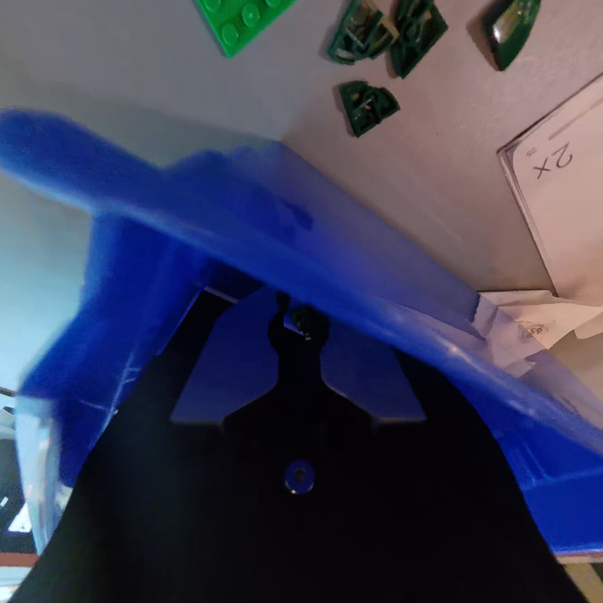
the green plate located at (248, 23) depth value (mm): 77
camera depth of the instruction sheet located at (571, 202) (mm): 118
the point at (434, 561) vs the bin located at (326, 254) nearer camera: point at (434, 561)
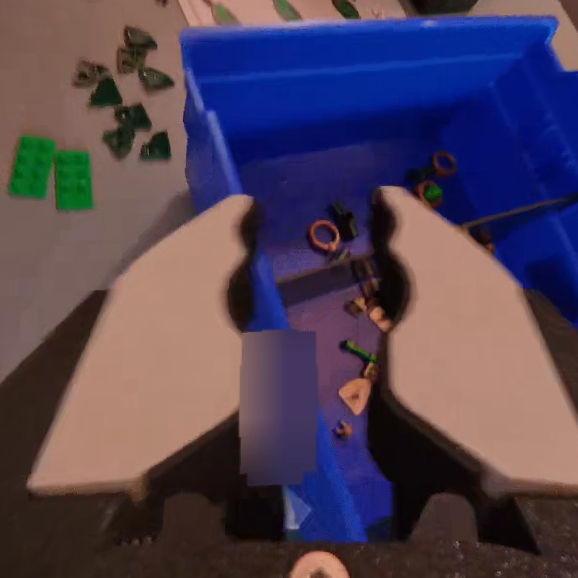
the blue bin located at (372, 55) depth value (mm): 235
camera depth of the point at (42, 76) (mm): 278
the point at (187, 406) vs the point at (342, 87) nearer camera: point at (187, 406)
